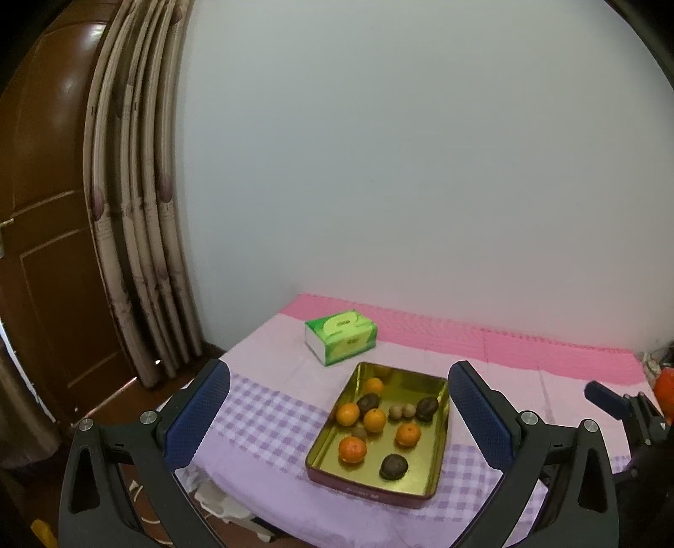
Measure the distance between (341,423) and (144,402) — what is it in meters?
1.118

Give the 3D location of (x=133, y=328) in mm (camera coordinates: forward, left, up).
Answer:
(851, 881, -186)

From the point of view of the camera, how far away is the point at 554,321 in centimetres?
53.3

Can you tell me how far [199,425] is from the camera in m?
0.074

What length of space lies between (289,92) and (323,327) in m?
0.674

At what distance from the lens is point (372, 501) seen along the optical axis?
25.5 cm

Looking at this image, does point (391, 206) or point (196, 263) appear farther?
point (196, 263)

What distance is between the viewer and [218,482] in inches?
10.52

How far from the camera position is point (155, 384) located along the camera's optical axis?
38.67 inches

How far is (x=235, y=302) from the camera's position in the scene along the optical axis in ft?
3.329

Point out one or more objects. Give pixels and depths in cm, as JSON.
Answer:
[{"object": "lilac checked cloth", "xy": [261, 417], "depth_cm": 38.9}]

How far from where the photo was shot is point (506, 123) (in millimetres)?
428

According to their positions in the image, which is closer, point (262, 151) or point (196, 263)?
point (262, 151)

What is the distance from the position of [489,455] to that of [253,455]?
1.218ft

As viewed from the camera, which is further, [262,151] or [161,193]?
[161,193]

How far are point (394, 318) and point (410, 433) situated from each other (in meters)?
0.391

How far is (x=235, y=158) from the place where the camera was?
762mm

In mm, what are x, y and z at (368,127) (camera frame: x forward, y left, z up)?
(571, -78, 401)
